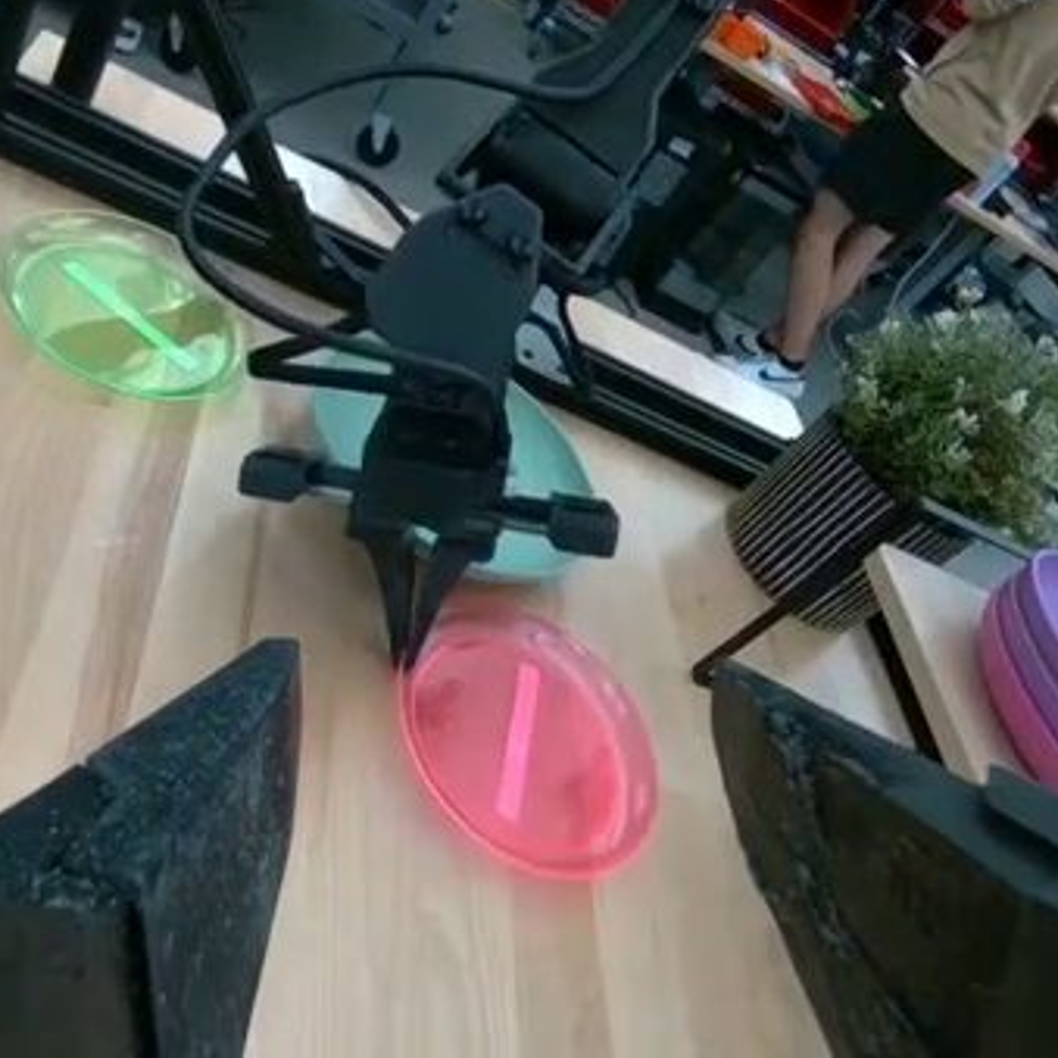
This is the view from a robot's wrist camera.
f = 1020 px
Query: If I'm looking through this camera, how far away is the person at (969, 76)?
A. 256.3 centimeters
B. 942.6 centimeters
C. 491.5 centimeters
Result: A. 256.3 centimeters
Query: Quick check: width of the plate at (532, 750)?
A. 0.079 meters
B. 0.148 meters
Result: B. 0.148 meters
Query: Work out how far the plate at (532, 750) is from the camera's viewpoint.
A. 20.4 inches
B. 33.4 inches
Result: A. 20.4 inches
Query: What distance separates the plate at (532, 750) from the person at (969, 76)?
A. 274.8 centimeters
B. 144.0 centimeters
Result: A. 274.8 centimeters
